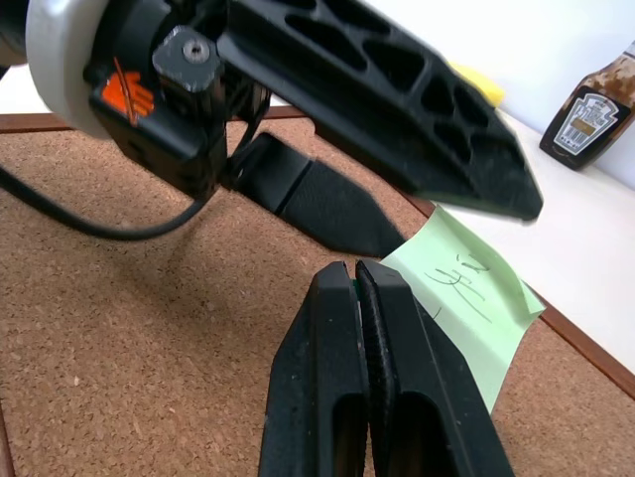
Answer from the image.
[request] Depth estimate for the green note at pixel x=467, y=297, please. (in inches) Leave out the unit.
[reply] 5.0
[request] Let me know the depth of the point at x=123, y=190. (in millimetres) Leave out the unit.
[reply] 213
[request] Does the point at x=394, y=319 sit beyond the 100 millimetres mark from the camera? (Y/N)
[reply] N
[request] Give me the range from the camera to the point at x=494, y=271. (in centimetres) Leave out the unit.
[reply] 13.6
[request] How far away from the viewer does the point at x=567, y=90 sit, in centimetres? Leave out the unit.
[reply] 55.2
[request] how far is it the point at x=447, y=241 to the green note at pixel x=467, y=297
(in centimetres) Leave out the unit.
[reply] 2.5
